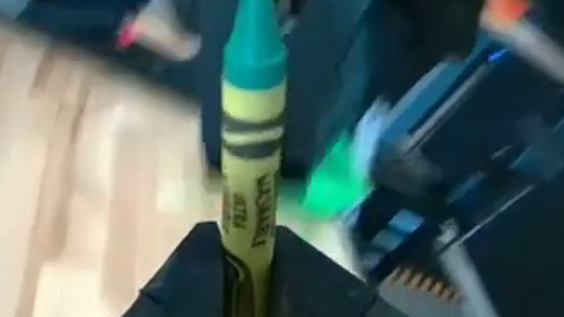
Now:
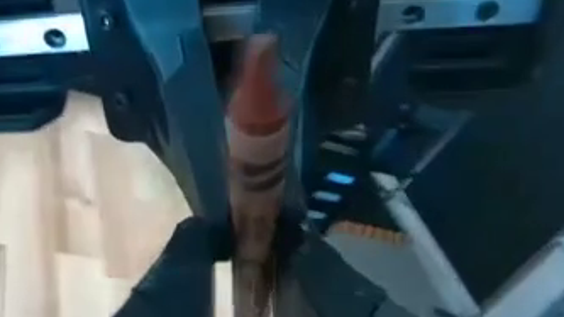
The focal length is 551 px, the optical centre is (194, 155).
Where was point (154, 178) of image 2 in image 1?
[187, 186]
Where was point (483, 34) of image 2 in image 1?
moved
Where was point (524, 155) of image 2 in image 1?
out of view
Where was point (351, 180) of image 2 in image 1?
[415, 228]
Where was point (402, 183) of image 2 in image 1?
[461, 236]
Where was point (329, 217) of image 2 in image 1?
[385, 265]
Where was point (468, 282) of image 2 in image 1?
out of view
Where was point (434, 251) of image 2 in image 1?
[487, 316]
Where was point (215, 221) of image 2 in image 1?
on the gripper
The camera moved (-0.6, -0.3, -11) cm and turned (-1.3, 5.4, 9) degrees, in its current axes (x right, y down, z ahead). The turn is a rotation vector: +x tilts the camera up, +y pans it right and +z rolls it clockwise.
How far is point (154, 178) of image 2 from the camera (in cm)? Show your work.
Same point in image 1: (187, 186)
Lens distortion: small
With the camera's turn undone = (187, 186) rotated by (1.3, -5.4, -9) degrees = (139, 178)
Shift in x = 139 - 154 = -15 px
Pixels from centre = 139 - 194 = -55 px
Depth = (focal length * move right - pixels from centre * move ahead) / shift = (551 * (-0.6) - (-55) * (-11)) / (-15) = (-330.6 - 605) / (-15) = -935.6 / (-15) = 62.4 cm
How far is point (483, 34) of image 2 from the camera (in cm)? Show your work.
Same point in image 1: it moved, so can't triangulate
Depth by eye ~ 16.0 cm
